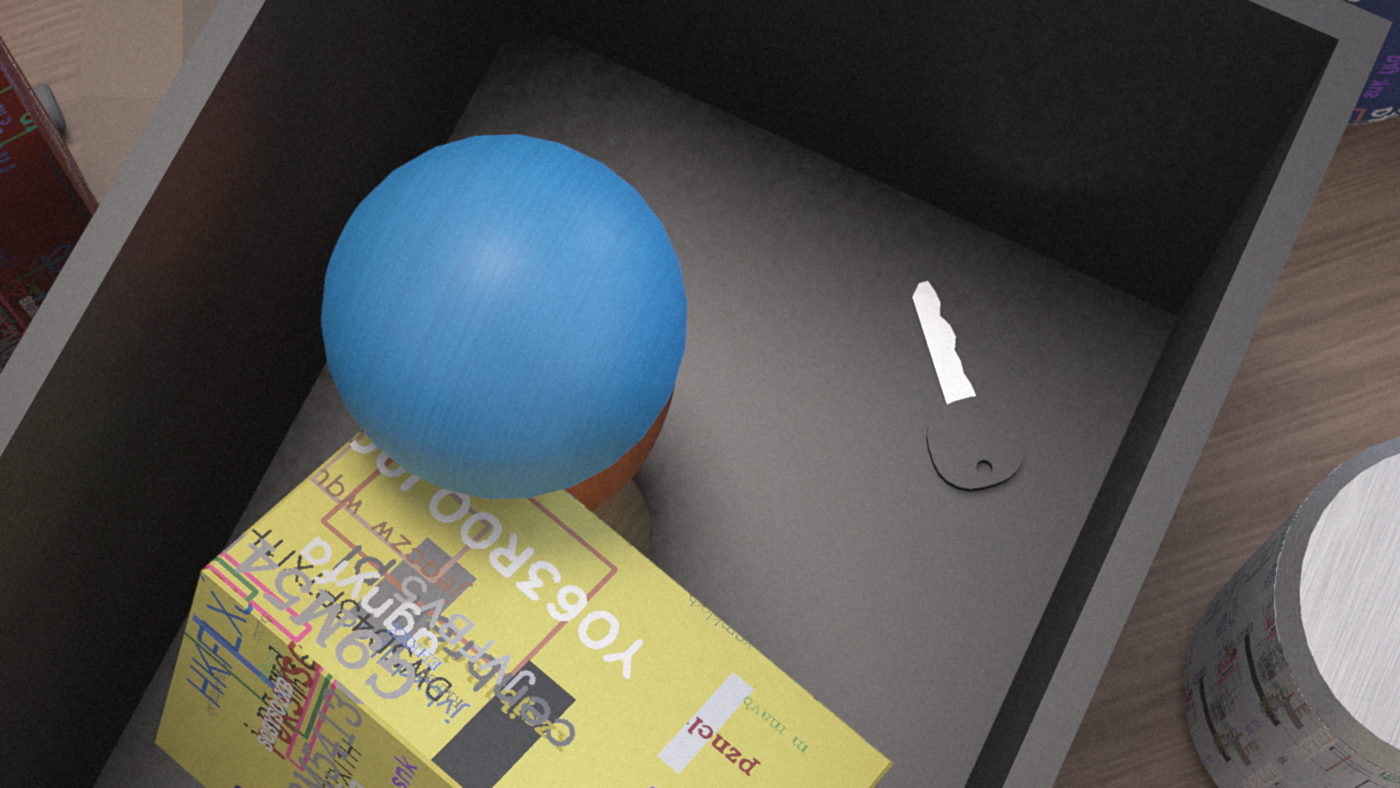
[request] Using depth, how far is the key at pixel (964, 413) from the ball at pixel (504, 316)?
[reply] 20.8cm
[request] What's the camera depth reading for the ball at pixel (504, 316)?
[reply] 45.8cm
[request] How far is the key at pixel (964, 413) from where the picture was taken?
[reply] 63.9cm
